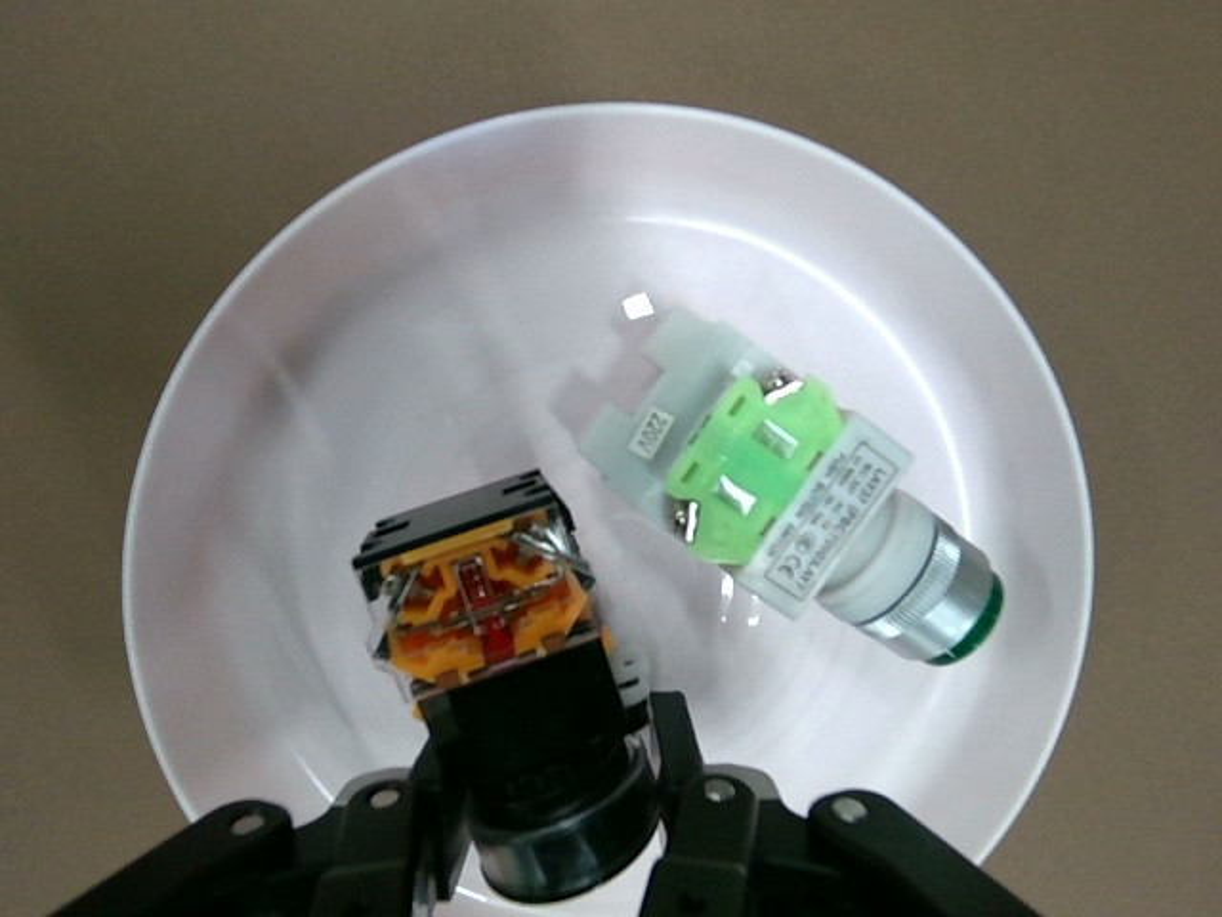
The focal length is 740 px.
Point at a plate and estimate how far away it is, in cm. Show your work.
Position in the image: (422, 344)
Endpoints: (146, 444), (1087, 497)
Size in the image = sqrt((1087 - 146)^2 + (497 - 444)^2) = 942 px
Real size: about 17.5 cm
Depth = focal length * real size / size in the image = 740 * 17.5 / 942 = 13.7 cm
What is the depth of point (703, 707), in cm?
16.2
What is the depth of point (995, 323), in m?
0.138
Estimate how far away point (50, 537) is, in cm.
14.9
